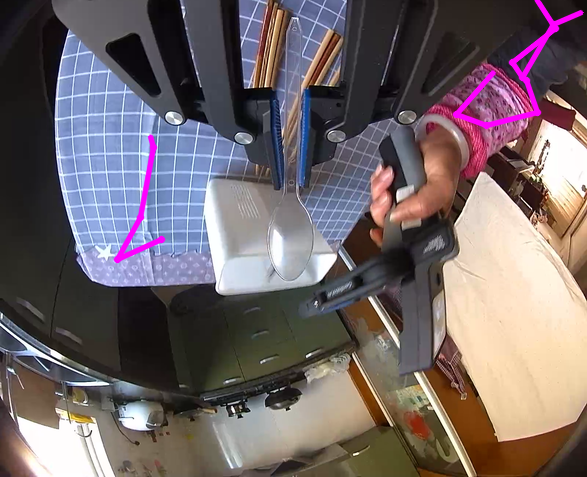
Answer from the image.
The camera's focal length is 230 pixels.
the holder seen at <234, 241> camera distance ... 8.7 in.
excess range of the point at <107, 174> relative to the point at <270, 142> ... 5.4 in.
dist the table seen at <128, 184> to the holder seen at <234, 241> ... 7.5 in.
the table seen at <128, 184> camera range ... 9.7 in.
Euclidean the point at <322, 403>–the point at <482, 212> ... 78.2 in.
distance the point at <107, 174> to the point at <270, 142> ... 11.3 in.
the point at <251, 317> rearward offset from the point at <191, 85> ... 65.9 in.
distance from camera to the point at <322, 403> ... 65.3 in.
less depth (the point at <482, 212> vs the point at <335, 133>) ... The point at <335, 133>.
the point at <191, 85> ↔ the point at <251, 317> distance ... 73.0 in.
